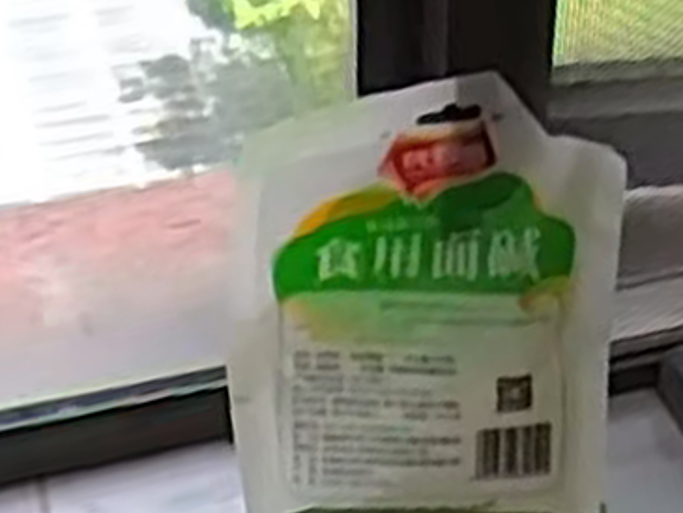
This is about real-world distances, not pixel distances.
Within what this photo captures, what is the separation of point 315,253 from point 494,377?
3.21 inches

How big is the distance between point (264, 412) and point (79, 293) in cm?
20.7

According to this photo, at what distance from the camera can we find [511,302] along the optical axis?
548 millimetres

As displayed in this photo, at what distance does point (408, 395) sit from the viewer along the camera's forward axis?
22.05 inches

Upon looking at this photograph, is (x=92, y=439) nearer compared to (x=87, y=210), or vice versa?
(x=92, y=439)

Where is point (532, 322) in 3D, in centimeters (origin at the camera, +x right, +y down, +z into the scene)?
(7.1, 2.5, 55.3)

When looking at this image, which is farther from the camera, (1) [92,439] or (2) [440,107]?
(1) [92,439]

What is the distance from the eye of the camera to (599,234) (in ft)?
1.816

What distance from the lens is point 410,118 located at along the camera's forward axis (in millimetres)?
517

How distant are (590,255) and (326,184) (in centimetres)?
10.7

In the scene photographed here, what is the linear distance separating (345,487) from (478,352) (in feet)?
0.238

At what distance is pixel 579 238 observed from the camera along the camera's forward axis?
0.555m

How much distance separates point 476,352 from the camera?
21.80 inches

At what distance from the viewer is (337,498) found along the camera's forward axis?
0.565 metres

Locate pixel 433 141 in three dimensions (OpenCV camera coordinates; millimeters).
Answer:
(32, -40, 525)

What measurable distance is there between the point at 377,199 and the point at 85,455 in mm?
169

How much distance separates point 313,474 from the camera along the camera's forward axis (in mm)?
565

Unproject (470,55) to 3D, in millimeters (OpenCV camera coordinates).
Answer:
(44, -68, 509)

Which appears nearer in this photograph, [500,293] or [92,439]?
[500,293]

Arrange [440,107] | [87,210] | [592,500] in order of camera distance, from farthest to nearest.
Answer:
[87,210] > [592,500] > [440,107]

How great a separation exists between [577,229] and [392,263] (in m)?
0.070

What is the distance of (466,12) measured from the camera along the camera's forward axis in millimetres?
502

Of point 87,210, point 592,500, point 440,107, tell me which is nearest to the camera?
point 440,107
